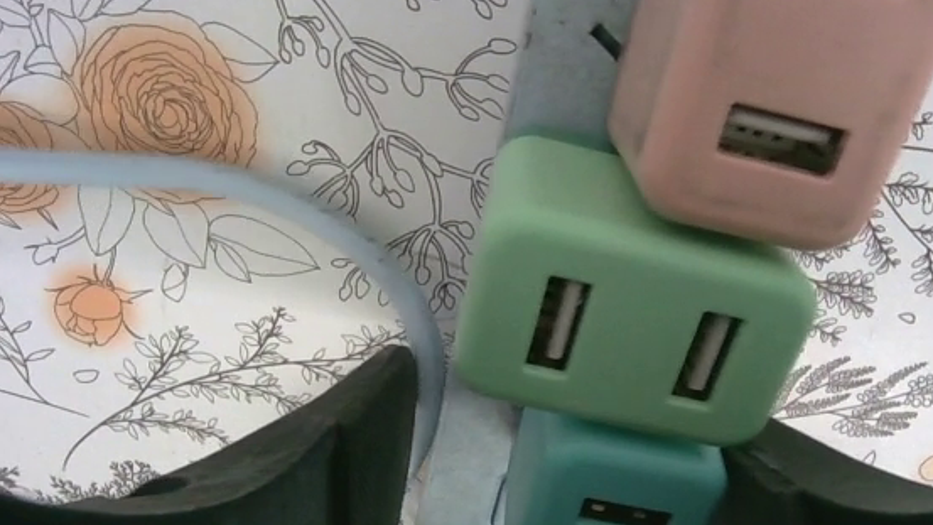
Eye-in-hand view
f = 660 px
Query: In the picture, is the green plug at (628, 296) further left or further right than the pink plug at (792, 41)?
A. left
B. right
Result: A.
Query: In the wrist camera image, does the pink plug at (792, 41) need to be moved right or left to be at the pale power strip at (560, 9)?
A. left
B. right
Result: A.
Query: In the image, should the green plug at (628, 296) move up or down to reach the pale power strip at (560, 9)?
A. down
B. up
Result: B.
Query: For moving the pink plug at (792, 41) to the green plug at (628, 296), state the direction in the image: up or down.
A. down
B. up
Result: A.
